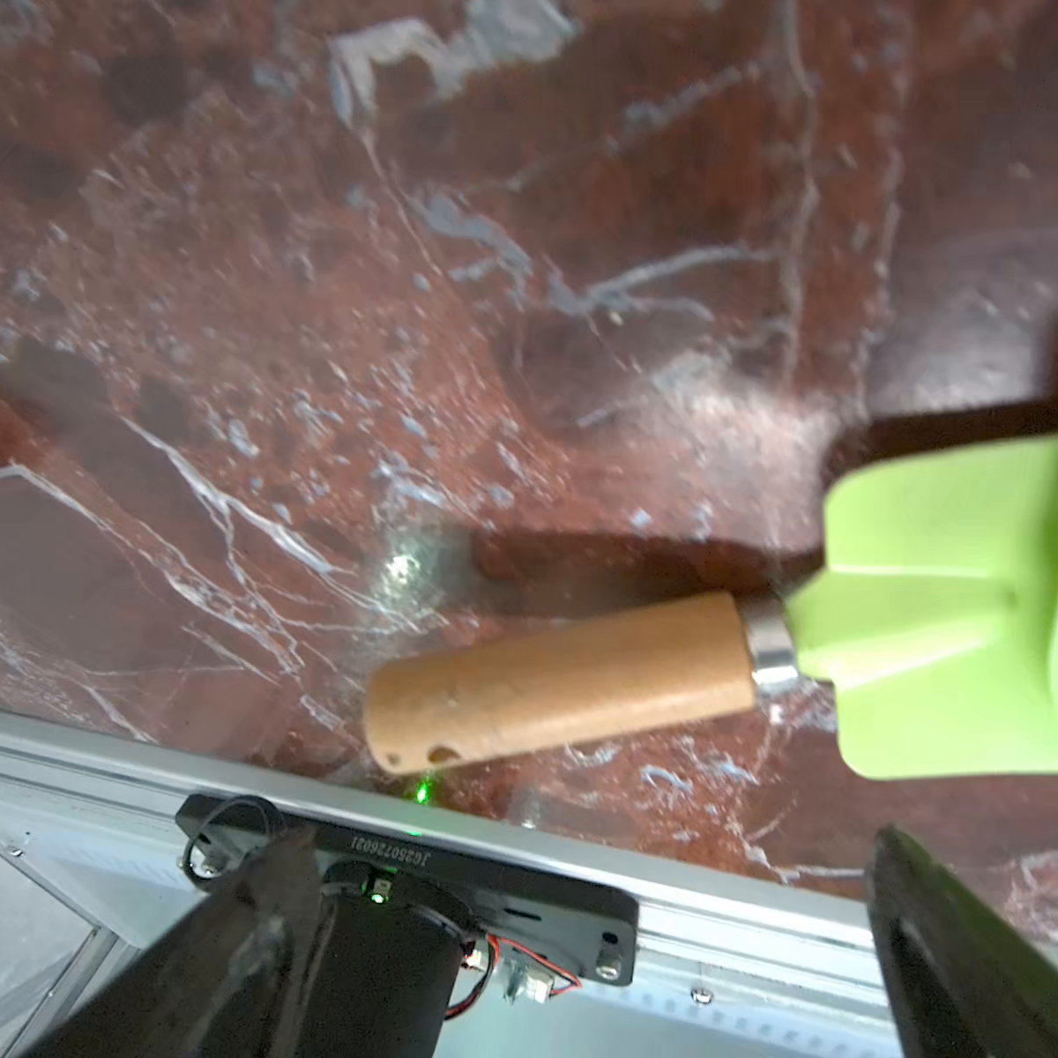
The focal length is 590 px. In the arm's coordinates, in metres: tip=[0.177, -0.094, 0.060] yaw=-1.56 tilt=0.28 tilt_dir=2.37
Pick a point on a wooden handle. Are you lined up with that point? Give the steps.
Wooden handle: pixel (653, 666)
Where the gripper would land: (618, 706)
Offset right in the picture ≈ 0.006 m
Offset up in the picture ≈ 0.007 m
Picture right, in the arm's axes = (cos(yaw), sin(yaw)) = (cos(-1.56), sin(-1.56)) = (0.011, -1.000)
Picture up, in the arm's axes = (-sin(yaw), cos(yaw)) = (1.000, 0.011)
Move = offset right × picture right + offset up × picture up = 0.006 × (0.011, -1.000) + 0.007 × (1.000, 0.011) = (0.007, -0.006) m
Goal = tip + move = (0.177, -0.094) + (0.007, -0.006) = (0.184, -0.100) m
Distance to move = √(0.007² + (-0.006)²) = 0.009 m
Lined up (within 0.02 m)? 0.009 < 0.02, so yes
